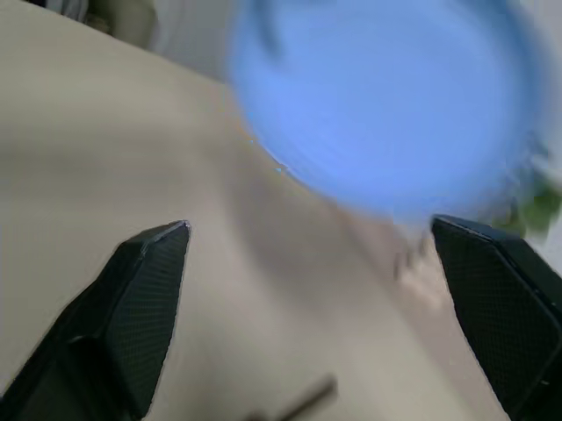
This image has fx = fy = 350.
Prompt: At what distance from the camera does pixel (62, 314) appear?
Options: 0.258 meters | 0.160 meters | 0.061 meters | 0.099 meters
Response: 0.061 meters

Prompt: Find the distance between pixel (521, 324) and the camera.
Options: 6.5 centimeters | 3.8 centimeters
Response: 6.5 centimeters

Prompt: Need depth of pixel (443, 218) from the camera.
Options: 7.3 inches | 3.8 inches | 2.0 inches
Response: 3.8 inches

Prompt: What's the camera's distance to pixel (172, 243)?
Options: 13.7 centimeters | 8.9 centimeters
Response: 8.9 centimeters

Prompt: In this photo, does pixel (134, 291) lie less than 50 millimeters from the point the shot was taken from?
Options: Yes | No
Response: No

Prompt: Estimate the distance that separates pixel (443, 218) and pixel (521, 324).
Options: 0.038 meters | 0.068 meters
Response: 0.038 meters

